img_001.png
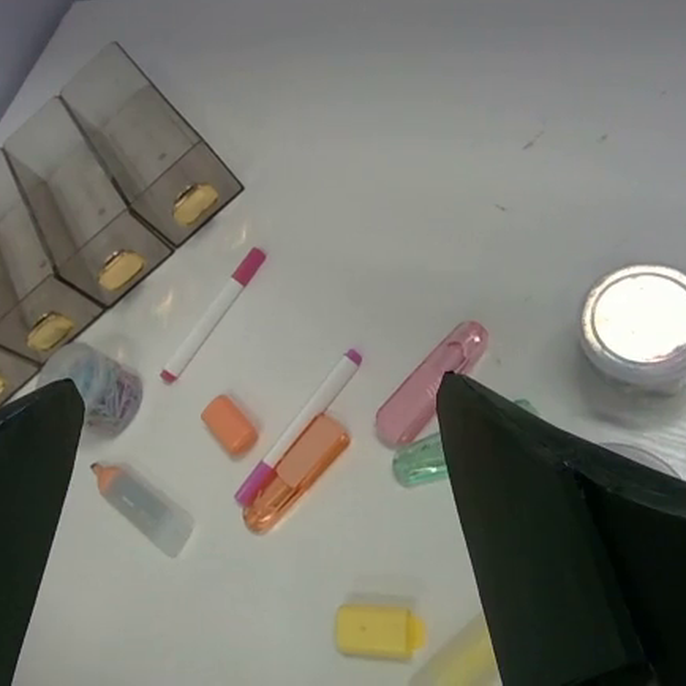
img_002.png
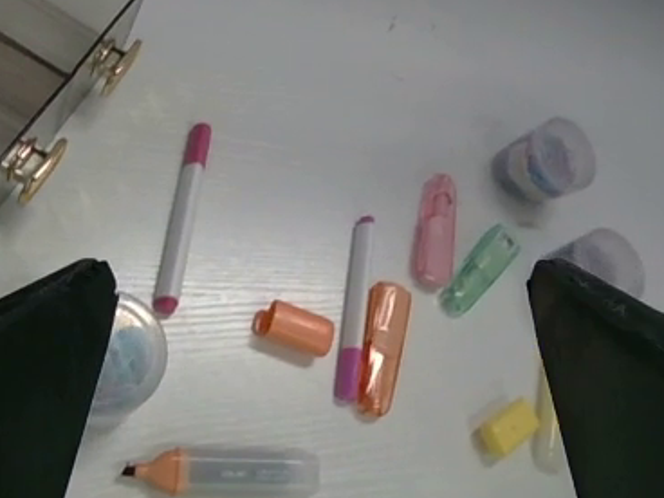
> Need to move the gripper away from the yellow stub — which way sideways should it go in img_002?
left
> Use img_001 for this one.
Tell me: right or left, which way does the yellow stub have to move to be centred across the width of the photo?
right
